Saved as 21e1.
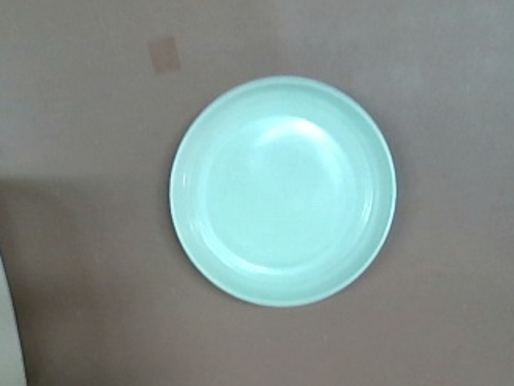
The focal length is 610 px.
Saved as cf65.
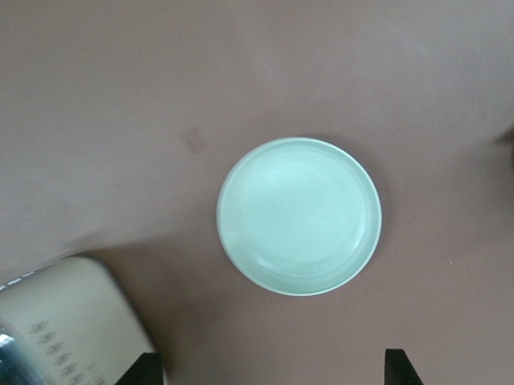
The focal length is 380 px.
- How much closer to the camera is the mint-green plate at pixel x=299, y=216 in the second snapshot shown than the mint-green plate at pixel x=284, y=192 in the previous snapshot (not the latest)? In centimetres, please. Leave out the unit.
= 7.6
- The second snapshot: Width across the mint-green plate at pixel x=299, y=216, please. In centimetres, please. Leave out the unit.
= 20.2
